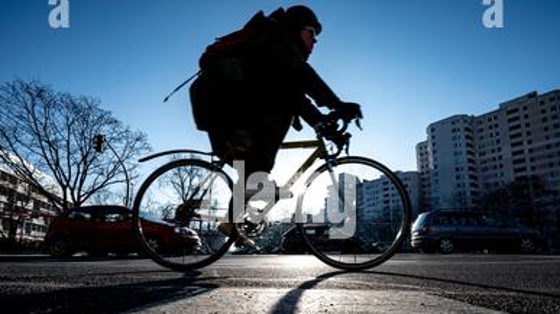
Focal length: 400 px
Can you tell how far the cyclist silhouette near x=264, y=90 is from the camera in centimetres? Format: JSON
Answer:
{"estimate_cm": 100.1}
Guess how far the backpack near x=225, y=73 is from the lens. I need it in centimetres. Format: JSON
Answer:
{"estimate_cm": 94.4}
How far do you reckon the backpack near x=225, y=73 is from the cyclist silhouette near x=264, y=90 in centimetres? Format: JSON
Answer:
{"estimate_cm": 10.8}
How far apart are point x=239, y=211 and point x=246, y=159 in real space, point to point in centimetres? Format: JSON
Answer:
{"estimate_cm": 14.0}
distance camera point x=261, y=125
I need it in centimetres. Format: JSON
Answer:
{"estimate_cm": 99.8}
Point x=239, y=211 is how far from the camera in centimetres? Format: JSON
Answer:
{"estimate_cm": 108.3}
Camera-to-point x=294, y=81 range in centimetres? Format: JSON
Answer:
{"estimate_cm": 97.9}
